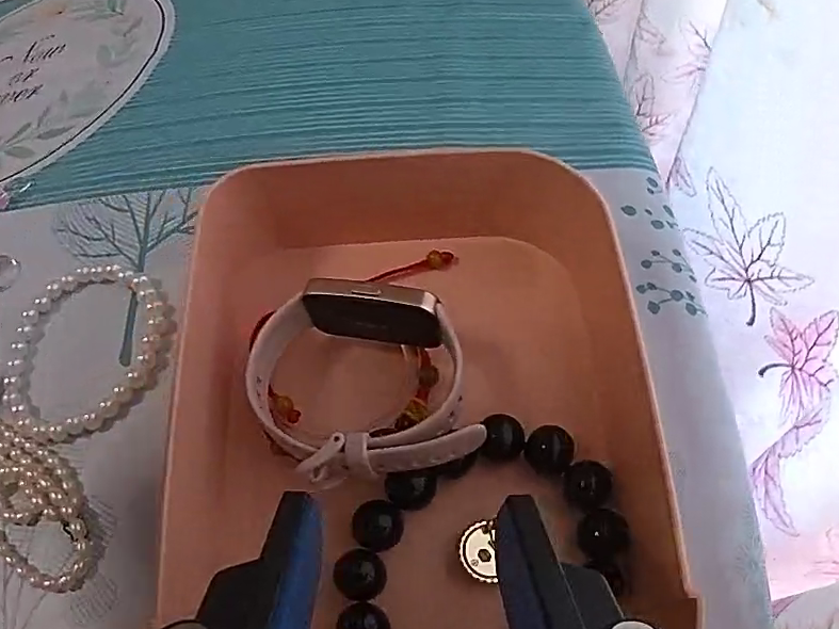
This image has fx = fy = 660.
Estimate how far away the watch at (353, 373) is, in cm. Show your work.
Actual span ≈ 6.2 cm
Edges: (325, 279), (385, 474)
Span in the image = √((385 − 325)² + (474 − 279)²) = 204 px
Depth = focal length × actual span ÷ span in the image = 660 × 6.2 ÷ 204 = 20.1 cm
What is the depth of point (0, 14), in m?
0.371
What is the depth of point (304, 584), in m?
0.100
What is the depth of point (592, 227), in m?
0.201
